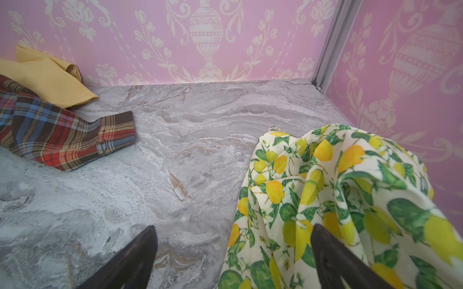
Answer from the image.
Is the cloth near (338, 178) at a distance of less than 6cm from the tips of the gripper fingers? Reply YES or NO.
NO
